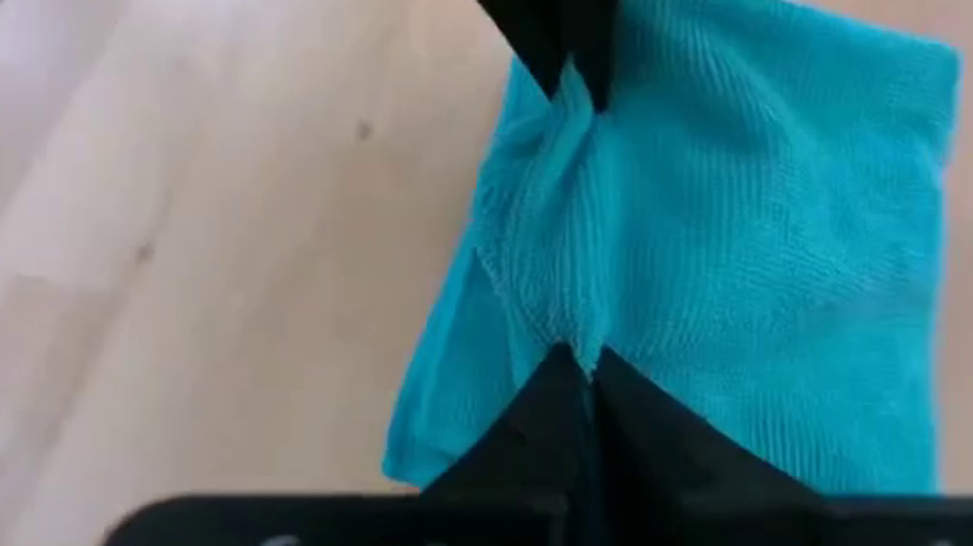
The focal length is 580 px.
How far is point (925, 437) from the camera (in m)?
0.147
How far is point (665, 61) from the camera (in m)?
0.147
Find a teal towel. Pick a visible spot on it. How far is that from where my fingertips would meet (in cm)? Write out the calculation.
Where the fingertips would meet: at (590, 382), depth: about 10.9 cm
Teal towel: at (706, 230), depth: about 13.5 cm
Forward = object depth - fingertip depth = 13.5 - 10.9 = 2.6 cm
Right of the fingertips: about 3.0 cm
Down from the fingertips: about -3.1 cm
Distance = sqrt(forward^2 + right^2 + down^2) = sqrt(2.6^2 + 3.0^2 + (-3.1)^2) = 5.0 cm
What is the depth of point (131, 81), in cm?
19.0
